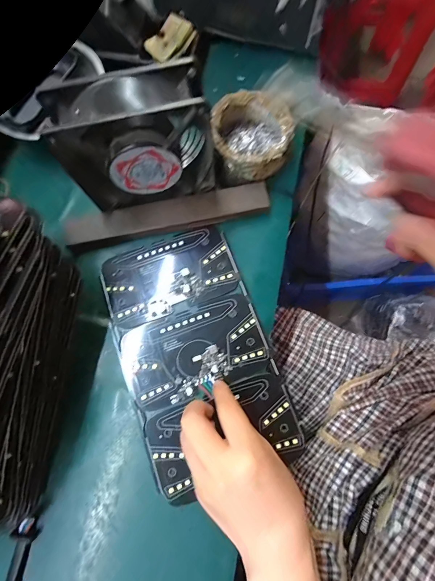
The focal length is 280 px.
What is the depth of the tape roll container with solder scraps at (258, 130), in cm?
29.8
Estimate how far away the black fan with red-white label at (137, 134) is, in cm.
24.3
